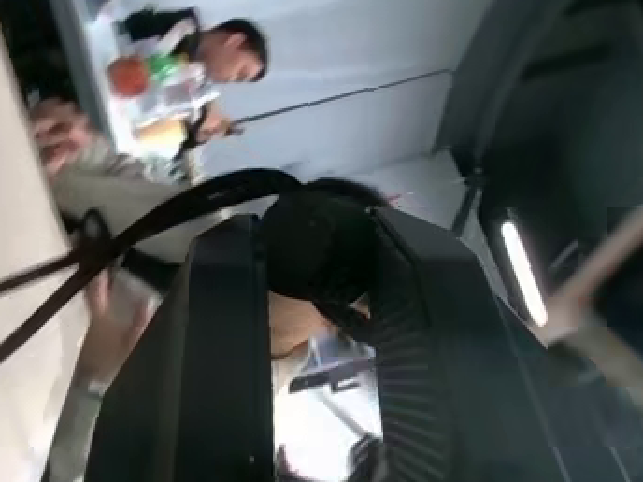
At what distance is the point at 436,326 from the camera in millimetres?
74

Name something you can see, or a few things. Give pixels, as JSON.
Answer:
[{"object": "cord", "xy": [38, 320]}]

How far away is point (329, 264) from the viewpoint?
3.81 inches

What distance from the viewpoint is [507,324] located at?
0.07 metres

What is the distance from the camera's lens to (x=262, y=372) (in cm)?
7.0

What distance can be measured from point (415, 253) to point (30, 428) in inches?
16.09

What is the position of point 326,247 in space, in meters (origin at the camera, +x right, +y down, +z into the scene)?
(0.000, 0.001, 0.096)

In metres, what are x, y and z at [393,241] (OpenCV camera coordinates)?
(0.008, 0.000, 0.090)

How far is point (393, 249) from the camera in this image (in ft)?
0.29

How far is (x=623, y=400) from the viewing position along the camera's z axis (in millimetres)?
219

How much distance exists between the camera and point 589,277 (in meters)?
0.22

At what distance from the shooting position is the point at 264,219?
0.341ft
